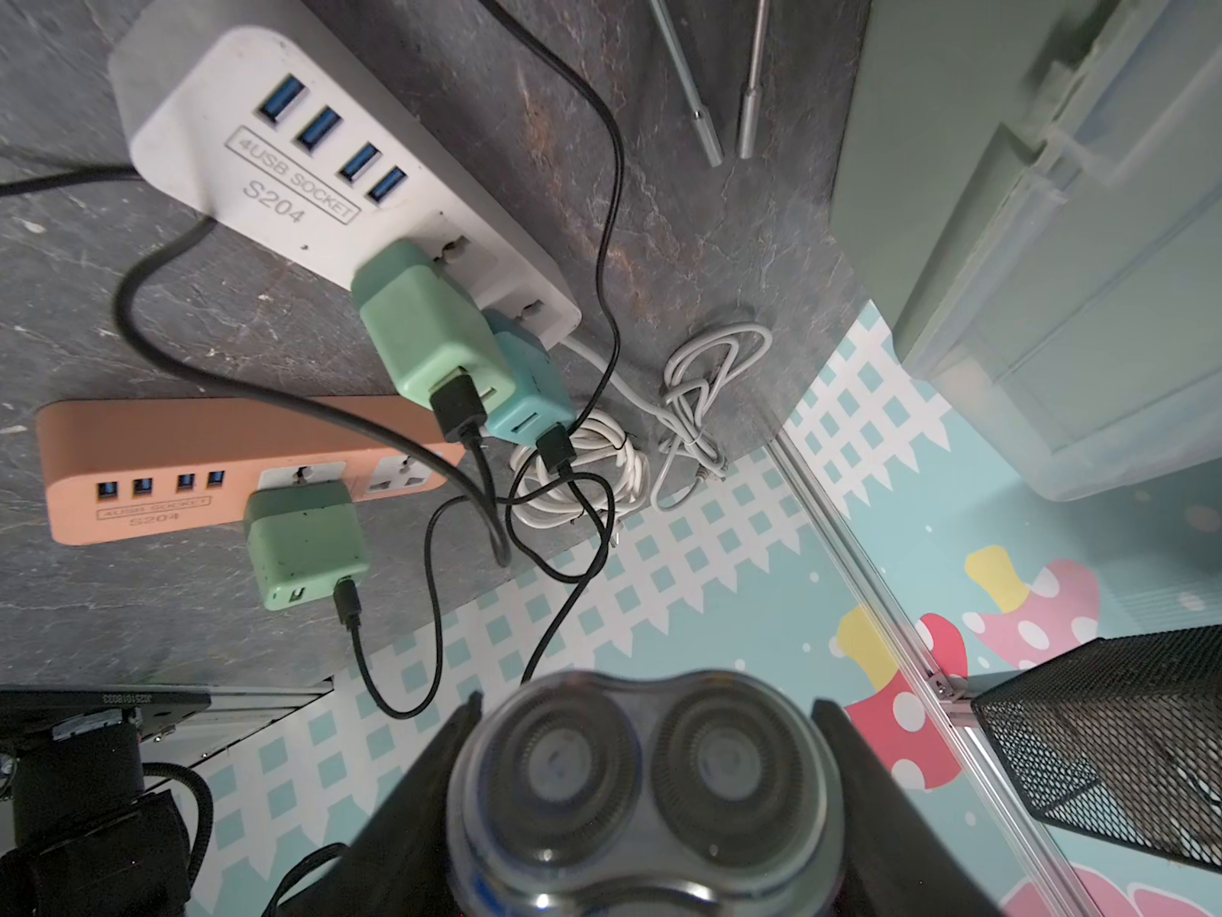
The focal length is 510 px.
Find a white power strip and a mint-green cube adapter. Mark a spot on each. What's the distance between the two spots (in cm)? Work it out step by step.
White power strip: at (270, 135), depth ~ 12.5 cm
Mint-green cube adapter: at (306, 542), depth ~ 23.1 cm
Gap in the image plane ~ 12.8 cm
Depth gap = 23.1 - 12.5 = 10.6 cm
Total distance = sqrt(gap in the image plane**2 + depth gap**2) = sqrt(12.8**2 + 10.6**2) = 16.6 cm
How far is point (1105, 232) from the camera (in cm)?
17.0
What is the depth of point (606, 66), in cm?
18.5
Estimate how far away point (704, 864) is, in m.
0.059
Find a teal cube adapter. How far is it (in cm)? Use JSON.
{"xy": [540, 406], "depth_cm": 20.3}
